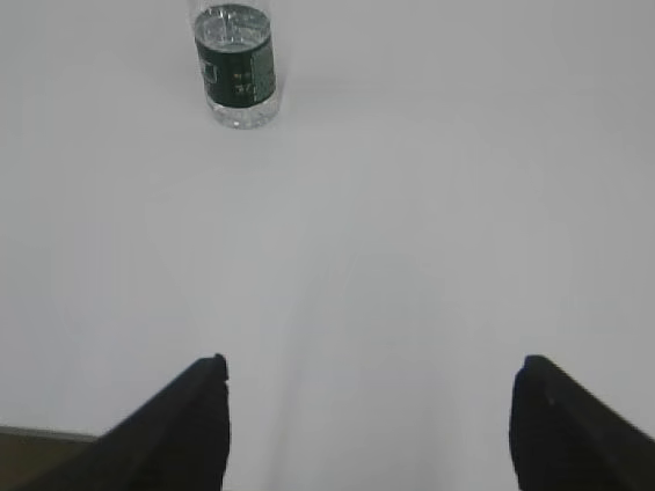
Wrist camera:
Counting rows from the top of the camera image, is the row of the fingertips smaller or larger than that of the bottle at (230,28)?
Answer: larger
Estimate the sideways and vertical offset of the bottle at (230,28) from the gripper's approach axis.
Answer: 9.1 cm left, then 5.3 cm up
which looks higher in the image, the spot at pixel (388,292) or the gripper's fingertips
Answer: the spot at pixel (388,292)
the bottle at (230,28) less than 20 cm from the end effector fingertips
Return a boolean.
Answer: false
